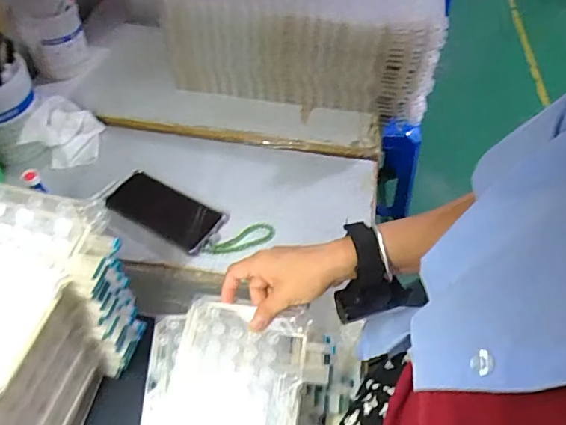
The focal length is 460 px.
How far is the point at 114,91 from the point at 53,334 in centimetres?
52.5

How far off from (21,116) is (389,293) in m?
0.571

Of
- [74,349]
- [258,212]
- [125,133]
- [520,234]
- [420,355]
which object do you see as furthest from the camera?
[125,133]

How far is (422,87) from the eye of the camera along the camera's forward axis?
2.336ft

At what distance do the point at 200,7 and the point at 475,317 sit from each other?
2.195 feet

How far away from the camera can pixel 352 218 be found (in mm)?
687

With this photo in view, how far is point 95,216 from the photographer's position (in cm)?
41.7

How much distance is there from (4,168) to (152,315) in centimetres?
34.8

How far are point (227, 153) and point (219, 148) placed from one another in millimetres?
19

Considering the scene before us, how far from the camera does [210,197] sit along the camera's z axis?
69.1cm

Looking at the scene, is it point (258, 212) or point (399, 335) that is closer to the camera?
point (399, 335)

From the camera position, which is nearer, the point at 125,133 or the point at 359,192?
the point at 359,192

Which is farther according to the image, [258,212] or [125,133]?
[125,133]

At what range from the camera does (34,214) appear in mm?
413

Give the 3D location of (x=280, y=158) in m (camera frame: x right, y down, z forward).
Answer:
(-0.005, -0.088, 0.752)

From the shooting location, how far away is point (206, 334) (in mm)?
481

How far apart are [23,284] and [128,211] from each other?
295mm

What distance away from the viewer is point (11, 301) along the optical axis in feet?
1.221

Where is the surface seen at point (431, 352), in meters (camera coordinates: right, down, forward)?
(0.083, 0.078, 0.259)

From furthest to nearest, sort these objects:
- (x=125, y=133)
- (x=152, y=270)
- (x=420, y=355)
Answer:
(x=125, y=133), (x=152, y=270), (x=420, y=355)

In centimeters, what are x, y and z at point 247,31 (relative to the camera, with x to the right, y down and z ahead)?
(-5.4, -28.1, 71.7)

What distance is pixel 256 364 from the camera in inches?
18.14

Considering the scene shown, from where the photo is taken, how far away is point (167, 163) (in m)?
0.730
